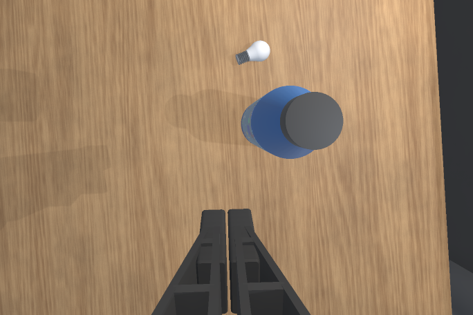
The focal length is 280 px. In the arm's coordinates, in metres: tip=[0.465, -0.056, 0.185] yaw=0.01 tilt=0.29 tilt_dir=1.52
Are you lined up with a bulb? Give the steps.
Bulb: at (254, 52)
Spot straight below the gripper: (221, 162)
Gap right in the picture ≈ 0.037 m
Gap up in the picture ≈ 0.113 m
Picture right, in the arm's axes = (cos(yaw), sin(yaw)) = (cos(0.01), sin(0.01)) = (1.000, 0.010)
Picture up, in the arm's axes = (-sin(yaw), cos(yaw)) = (-0.010, 1.000)
Move = gap right · picture right + gap up · picture up = 0.037 · (1.000, 0.010) + 0.113 · (-0.010, 1.000) = (0.036, 0.113) m
Goal = tip + move = (0.465, -0.056) + (0.036, 0.113) = (0.501, 0.057) m
Distance to move = √(0.036² + 0.113²) = 0.119 m
Lined up (within 0.02 m)? 0.119 ≥ 0.02, so no
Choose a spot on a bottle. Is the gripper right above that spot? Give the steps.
Bottle: at (297, 121)
Spot straight below the gripper: (221, 162)
Gap right in the picture ≈ 0.038 m
Gap up in the picture ≈ 0.040 m
Picture right, in the arm's axes = (cos(yaw), sin(yaw)) = (cos(0.01), sin(0.01)) = (1.000, 0.010)
Picture up, in the arm's axes = (-sin(yaw), cos(yaw)) = (-0.010, 1.000)
Move = gap right · picture right + gap up · picture up = 0.038 · (1.000, 0.010) + 0.040 · (-0.010, 1.000) = (0.038, 0.040) m
Goal = tip + move = (0.465, -0.056) + (0.038, 0.040) = (0.503, -0.016) m
Distance to move = √(0.038² + 0.040²) = 0.055 m
Lined up (within 0.02 m)? 0.055 ≥ 0.02, so no
